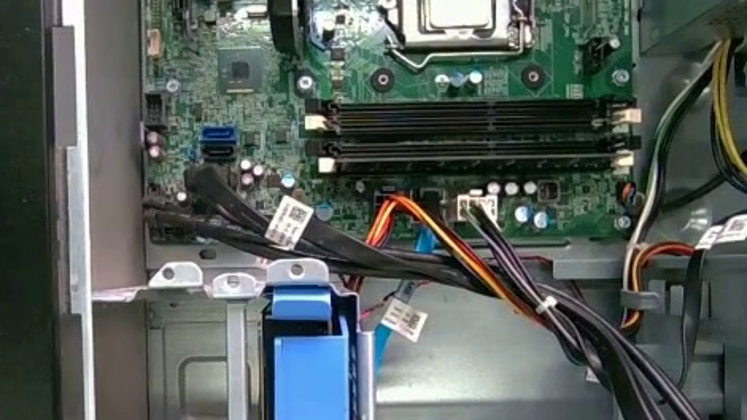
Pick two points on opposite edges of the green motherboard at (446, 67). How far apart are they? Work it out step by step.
Real span ≈ 24.3 cm
Endpoints: (145, 67), (631, 67)
Apparent span = 631 - 145 = 486 px
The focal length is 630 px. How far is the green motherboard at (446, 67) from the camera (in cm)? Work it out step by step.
Depth = focal length × real span / apparent span = 630 × 24.3 / 486 = 31.5 cm
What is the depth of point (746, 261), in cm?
22.9
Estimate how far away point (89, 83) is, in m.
0.235
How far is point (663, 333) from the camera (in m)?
0.275
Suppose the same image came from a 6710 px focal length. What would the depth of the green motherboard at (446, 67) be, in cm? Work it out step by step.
Depth = focal length × real span / apparent span = 6710 × 24.3 / 486 = 335.5 cm
